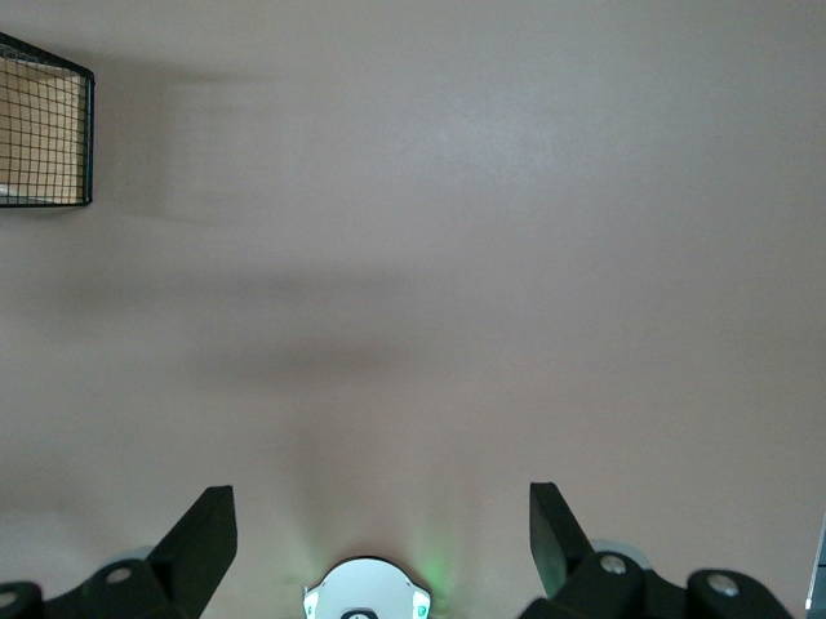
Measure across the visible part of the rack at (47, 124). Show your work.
Real span ≈ 15.9 cm
Edges: (47, 52), (47, 206)
Apparent span = 206 − 52 = 154 px
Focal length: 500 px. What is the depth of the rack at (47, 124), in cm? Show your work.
Distance from the camera = focal length × real span ÷ apparent span = 500 × 15.9 ÷ 154 = 51.6 cm
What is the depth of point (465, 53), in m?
0.580
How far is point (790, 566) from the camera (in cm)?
74.0
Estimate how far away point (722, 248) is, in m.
0.631
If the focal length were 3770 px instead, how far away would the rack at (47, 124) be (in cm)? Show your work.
Distance from the camera = focal length × real span ÷ apparent span = 3770 × 15.9 ÷ 154 = 389.2 cm
